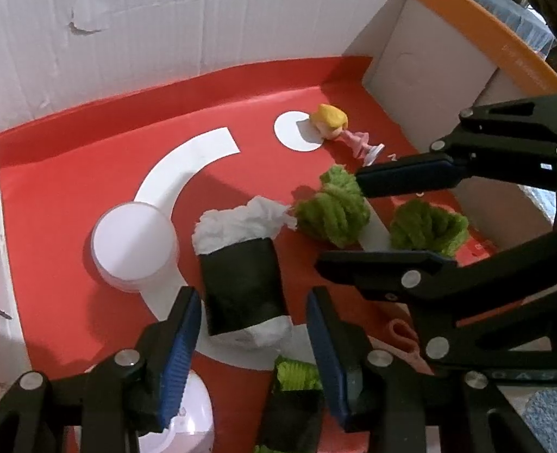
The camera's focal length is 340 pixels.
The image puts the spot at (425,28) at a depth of 176 millimeters.
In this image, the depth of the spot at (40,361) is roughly 107 millimeters.
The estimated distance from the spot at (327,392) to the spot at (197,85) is 162 millimeters.
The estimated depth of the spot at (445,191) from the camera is 205 millimeters.
